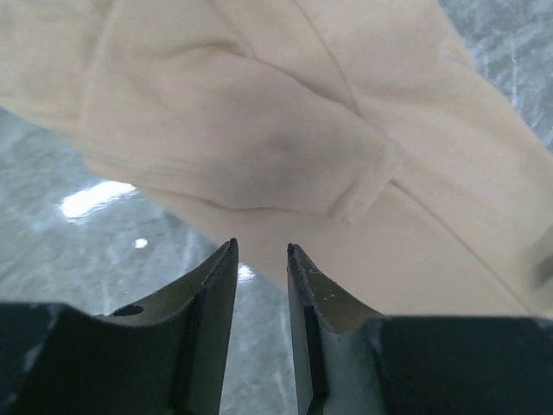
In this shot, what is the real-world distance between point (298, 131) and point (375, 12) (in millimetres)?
94

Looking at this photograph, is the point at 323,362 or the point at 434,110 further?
the point at 434,110

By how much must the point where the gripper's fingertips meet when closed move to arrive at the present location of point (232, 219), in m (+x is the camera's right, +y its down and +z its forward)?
(-0.023, -0.011, 0.079)

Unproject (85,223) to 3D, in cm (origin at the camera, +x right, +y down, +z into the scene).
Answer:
(-11.9, 0.9, 21.1)

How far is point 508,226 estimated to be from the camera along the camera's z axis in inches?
10.81

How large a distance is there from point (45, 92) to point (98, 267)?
110 mm

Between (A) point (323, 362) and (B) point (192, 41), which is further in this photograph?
(B) point (192, 41)

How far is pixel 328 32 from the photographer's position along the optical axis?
219 millimetres

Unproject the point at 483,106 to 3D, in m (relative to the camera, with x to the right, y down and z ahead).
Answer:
(0.156, -0.077, 0.251)

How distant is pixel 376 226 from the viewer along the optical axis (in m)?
0.250

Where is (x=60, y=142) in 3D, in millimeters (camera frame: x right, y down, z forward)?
(-128, -40, 200)

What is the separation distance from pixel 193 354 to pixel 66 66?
0.197m

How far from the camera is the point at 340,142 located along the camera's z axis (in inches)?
9.20

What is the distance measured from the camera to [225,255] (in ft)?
0.402

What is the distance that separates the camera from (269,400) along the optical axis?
0.259 meters

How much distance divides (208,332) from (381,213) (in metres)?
0.192

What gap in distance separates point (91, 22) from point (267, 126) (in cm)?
11.8

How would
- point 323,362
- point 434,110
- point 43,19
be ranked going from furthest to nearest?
1. point 434,110
2. point 43,19
3. point 323,362

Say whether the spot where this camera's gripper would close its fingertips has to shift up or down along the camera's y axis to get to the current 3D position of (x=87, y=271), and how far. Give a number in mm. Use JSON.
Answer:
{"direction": "down", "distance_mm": 22}

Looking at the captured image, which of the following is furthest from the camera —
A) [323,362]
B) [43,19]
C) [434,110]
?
[434,110]

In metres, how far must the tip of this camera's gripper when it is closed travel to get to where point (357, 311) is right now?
0.077

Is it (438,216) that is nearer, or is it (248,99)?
(248,99)

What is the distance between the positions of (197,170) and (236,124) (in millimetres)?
39

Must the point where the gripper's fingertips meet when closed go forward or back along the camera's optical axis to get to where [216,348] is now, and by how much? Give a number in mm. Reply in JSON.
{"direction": "back", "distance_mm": 51}

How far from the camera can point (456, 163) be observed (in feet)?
0.834

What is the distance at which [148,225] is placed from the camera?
0.218 m

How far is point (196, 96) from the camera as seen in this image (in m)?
0.211
